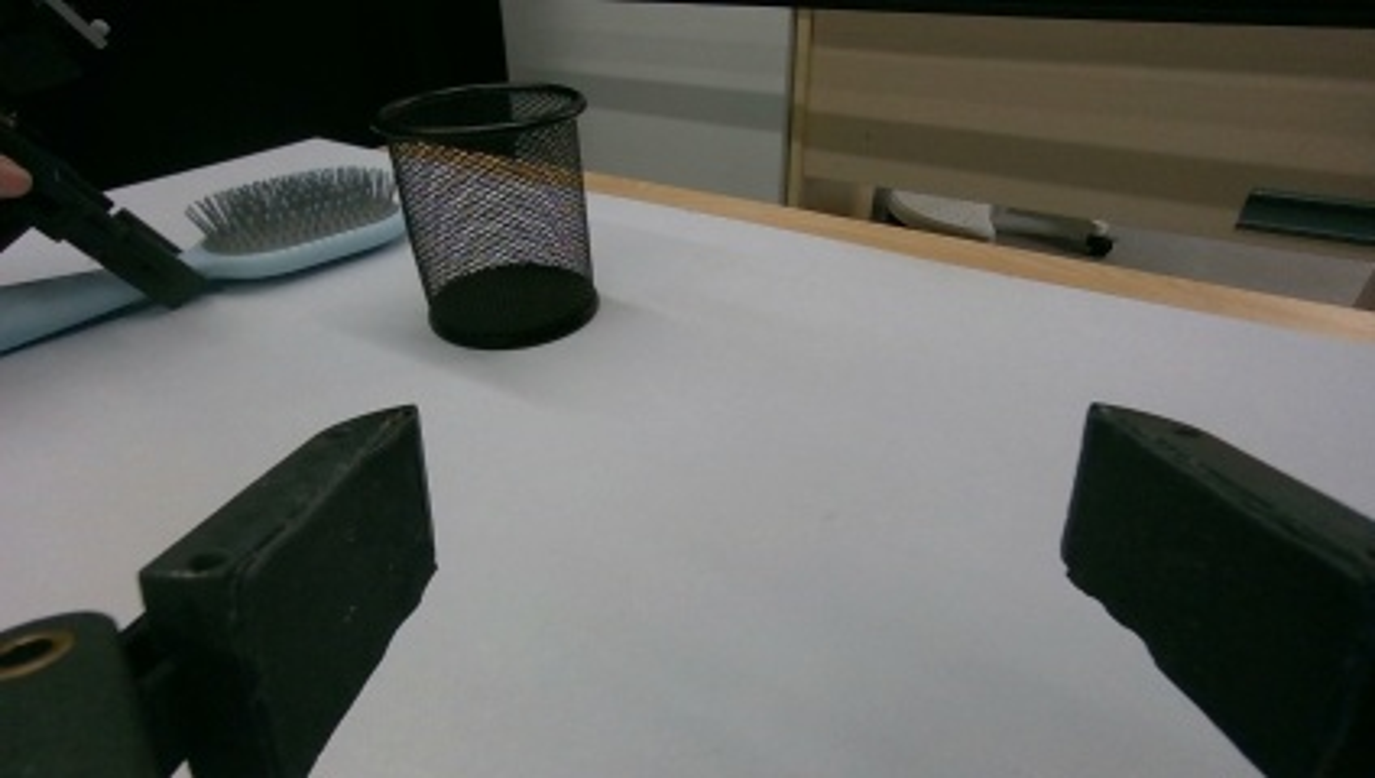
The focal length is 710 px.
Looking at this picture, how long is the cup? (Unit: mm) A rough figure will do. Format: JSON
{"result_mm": 126}

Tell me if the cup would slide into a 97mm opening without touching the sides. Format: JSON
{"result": true}

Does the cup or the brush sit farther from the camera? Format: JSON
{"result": "brush"}

